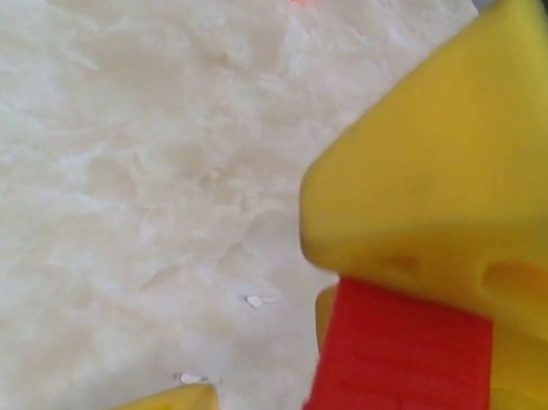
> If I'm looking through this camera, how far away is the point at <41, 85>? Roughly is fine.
28 centimeters.
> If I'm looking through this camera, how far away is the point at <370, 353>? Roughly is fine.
6 centimeters.
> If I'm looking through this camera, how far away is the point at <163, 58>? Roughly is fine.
33 centimeters.
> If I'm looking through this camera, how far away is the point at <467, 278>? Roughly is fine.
6 centimeters.
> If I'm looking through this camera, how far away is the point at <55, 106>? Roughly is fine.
28 centimeters.
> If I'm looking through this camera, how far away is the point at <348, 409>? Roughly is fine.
6 centimeters.
